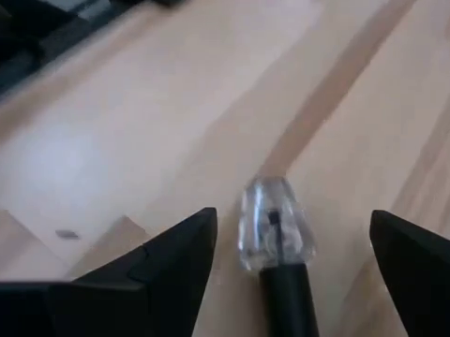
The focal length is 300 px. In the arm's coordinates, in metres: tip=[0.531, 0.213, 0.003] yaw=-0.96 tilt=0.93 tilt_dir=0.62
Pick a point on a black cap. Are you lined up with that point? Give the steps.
Black cap: at (288, 298)
Spot straight below the gripper: (294, 227)
Error right in the image ≈ -0.003 m
Error up in the image ≈ -0.026 m
Image right, in the arm's axes = (cos(yaw), sin(yaw)) = (cos(-0.96), sin(-0.96)) = (0.574, -0.819)
Image up, in the arm's axes = (-sin(yaw), cos(yaw)) = (0.819, 0.574)
Move = error right × image right + error up × image up = -0.003 × (0.574, -0.819) + (-0.026) × (0.819, 0.574) = (-0.023, -0.012) m
Goal = tip + move = (0.531, 0.213) + (-0.023, -0.012) = (0.508, 0.201) m
Distance to move = √((-0.023)² + (-0.012)²) = 0.026 m
Lined up (within 0.02 m)? 0.026 ≥ 0.02, so no
